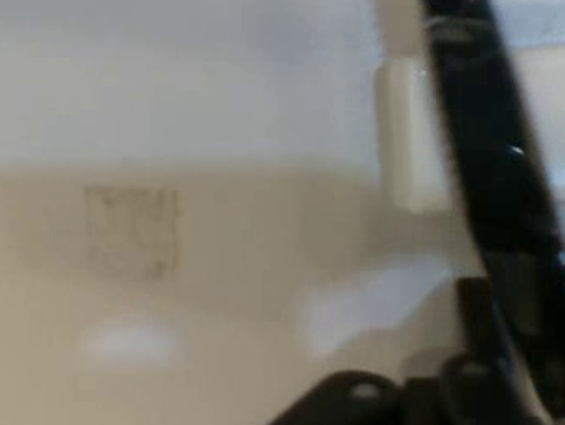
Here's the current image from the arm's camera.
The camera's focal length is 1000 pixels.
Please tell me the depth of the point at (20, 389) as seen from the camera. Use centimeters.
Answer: about 21.8 cm
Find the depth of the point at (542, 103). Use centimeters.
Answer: about 18.8 cm
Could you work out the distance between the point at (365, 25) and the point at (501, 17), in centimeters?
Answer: about 2.8 cm
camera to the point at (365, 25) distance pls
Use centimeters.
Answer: about 20.4 cm
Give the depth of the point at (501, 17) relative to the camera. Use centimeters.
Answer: about 20.2 cm
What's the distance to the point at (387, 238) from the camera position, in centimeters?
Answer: about 20.9 cm
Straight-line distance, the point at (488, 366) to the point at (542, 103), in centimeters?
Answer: about 6.8 cm
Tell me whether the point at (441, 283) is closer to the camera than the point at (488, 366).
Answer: no
